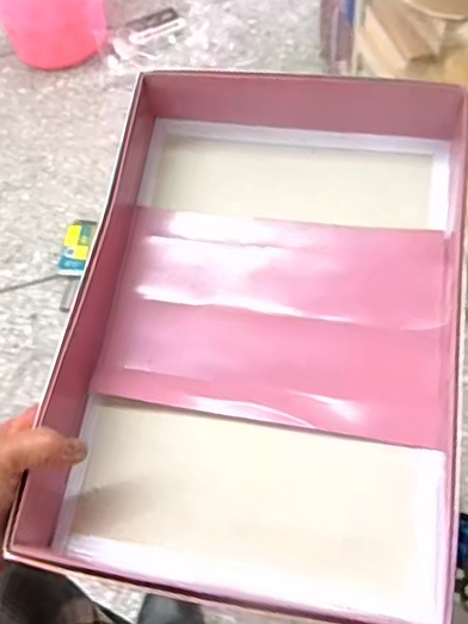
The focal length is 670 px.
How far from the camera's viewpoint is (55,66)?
161.2 cm

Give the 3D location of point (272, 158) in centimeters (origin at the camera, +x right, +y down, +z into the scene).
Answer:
(3.2, -13.0, 55.7)

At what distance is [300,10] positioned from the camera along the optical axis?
174.1cm

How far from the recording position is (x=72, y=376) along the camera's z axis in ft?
1.509

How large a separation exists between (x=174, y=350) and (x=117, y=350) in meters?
0.043

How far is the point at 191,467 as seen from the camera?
462 millimetres

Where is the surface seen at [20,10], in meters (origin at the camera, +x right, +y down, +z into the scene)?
(-0.486, -0.688, 1.459)

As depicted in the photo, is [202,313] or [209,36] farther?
[209,36]

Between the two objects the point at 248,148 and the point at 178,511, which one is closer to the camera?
the point at 178,511

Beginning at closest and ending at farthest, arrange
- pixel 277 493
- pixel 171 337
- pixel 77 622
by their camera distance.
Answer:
pixel 277 493
pixel 171 337
pixel 77 622

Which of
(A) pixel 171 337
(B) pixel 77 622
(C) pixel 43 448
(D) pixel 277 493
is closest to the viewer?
(C) pixel 43 448

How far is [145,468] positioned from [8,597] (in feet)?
0.539

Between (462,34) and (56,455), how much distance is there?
0.940 metres

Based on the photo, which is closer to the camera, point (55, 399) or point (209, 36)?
point (55, 399)

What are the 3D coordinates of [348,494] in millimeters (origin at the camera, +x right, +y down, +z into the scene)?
(72, 116, 439)

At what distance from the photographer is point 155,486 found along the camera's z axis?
46.1 centimetres

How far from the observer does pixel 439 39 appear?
1090 millimetres

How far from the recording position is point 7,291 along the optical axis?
129.0cm

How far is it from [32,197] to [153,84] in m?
0.978

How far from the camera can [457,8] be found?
1125 mm

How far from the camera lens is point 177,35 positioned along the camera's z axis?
1577mm

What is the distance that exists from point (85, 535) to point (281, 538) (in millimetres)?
131

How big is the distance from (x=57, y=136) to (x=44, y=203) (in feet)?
0.673
